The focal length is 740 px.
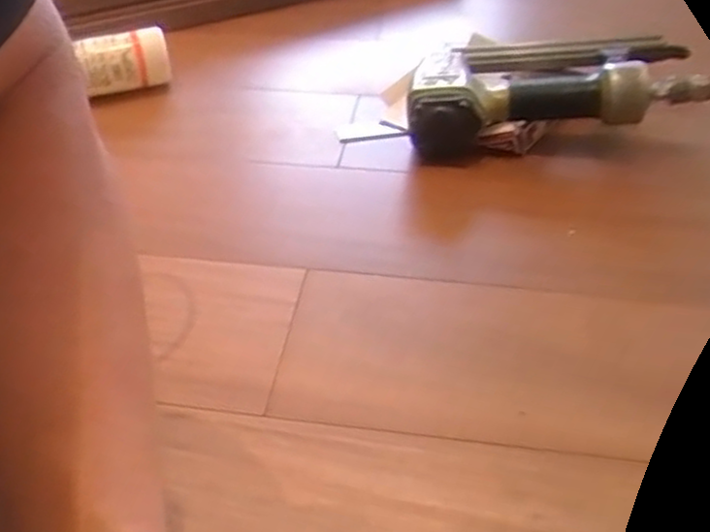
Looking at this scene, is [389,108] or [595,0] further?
[595,0]

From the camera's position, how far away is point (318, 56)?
851 millimetres

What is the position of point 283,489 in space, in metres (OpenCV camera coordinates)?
(-0.039, 0.124, 0.409)

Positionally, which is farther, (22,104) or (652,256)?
(652,256)

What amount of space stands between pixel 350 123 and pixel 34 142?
0.489 metres

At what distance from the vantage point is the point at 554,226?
592 millimetres

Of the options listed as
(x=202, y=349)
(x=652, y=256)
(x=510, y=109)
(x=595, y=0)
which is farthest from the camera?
(x=595, y=0)

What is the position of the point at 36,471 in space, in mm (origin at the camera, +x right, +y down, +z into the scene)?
(-99, 64, 228)

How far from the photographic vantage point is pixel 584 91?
63.7 cm

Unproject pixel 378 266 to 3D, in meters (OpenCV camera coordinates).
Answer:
(0.018, 0.000, 0.551)

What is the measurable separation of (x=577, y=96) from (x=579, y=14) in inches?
16.72

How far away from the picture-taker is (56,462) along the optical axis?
22.6 cm

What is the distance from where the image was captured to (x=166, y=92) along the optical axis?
0.778 m

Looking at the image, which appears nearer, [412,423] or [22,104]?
[22,104]

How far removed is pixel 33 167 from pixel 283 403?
9.98 inches

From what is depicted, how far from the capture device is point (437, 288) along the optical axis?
20.91 inches

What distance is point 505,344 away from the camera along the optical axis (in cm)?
49.0

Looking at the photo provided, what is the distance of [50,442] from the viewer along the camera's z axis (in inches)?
8.95

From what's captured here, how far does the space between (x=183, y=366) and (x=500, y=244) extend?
255 mm

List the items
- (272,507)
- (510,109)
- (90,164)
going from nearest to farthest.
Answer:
(90,164) < (272,507) < (510,109)

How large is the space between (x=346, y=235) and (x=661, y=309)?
0.232m

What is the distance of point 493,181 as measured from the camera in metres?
0.636

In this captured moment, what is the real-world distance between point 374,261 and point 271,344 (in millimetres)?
109
